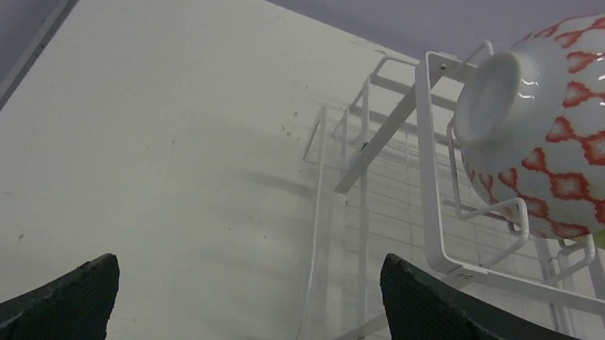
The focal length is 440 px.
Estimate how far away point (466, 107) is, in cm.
23.5
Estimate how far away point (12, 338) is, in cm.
8.8
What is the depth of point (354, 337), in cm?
33.6
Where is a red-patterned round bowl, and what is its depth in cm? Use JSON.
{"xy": [536, 109], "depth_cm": 19.8}
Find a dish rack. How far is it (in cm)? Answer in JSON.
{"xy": [393, 193], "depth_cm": 54.5}
